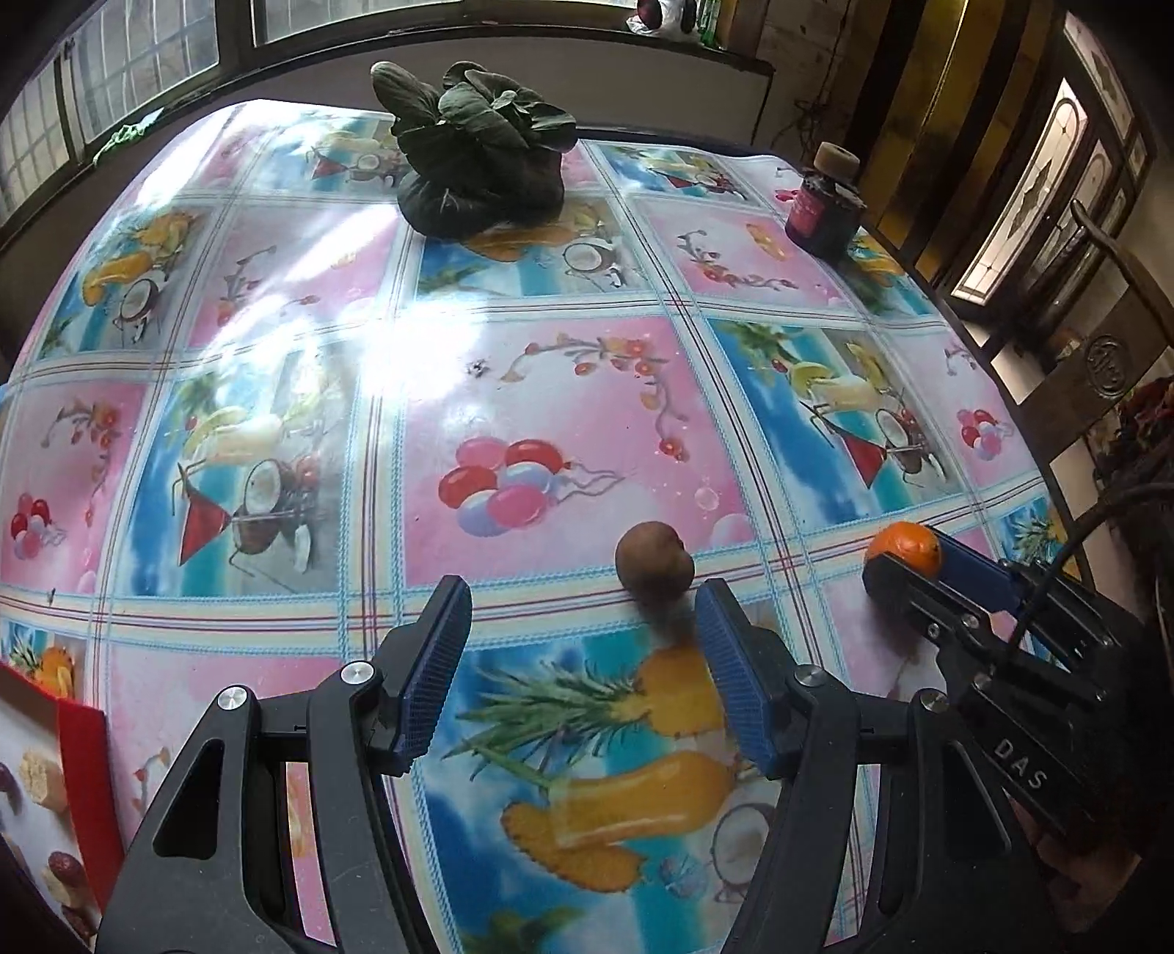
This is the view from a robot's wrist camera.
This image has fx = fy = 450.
Scanning the photo from top to bottom, which of the brown round fruit at (x=654, y=564) or the plant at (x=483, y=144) would you reach first? the plant
Suppose we store range-from-camera for the plant and the brown round fruit at (x=654, y=564). Which gets the maximum of the two ranges, the brown round fruit at (x=654, y=564) or the plant? the plant
If this picture were rotated 90 degrees counterclockwise, which of the plant or the brown round fruit at (x=654, y=564) would be further left? the plant
